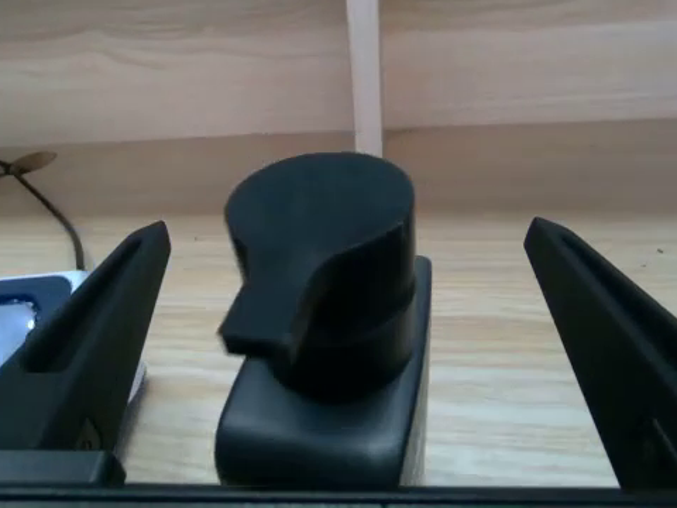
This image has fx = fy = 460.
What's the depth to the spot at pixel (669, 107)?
Relative to the camera, the spot at pixel (669, 107) sits at a depth of 34.5 centimetres.

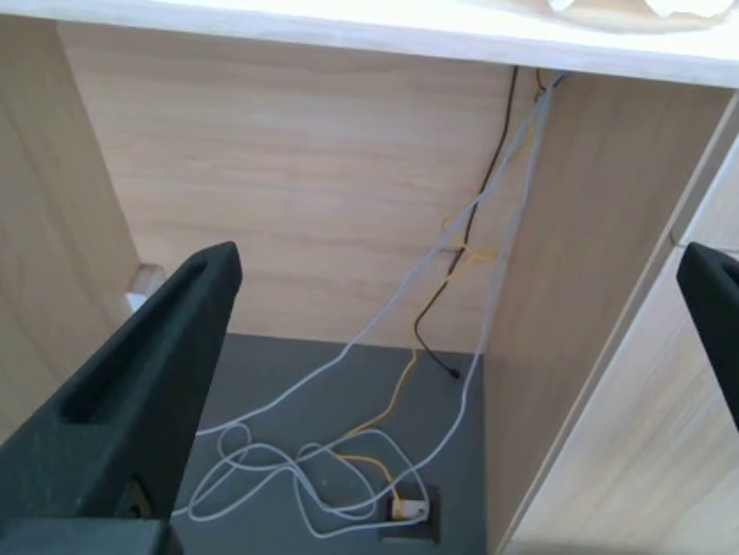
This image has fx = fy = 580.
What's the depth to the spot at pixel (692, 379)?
Relative to the camera, the spot at pixel (692, 379) sits at a depth of 53.2 centimetres.

